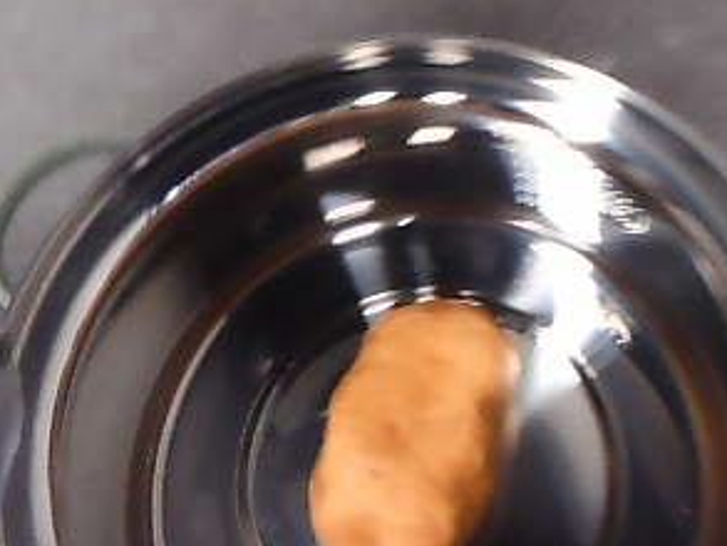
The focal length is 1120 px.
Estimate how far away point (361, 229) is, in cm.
40.7
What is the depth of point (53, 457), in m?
0.334
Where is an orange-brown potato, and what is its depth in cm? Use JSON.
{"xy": [415, 447], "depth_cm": 33.3}
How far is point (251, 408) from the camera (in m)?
0.415
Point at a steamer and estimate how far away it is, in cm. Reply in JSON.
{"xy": [420, 58], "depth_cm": 35.5}
